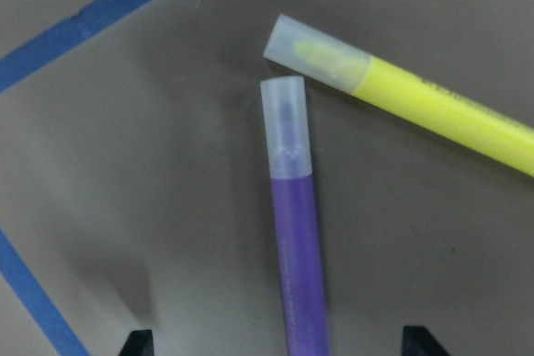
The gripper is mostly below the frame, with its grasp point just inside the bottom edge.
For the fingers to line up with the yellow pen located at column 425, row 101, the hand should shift 5.2 centimeters right.
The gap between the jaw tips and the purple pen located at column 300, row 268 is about 2.8 centimeters.
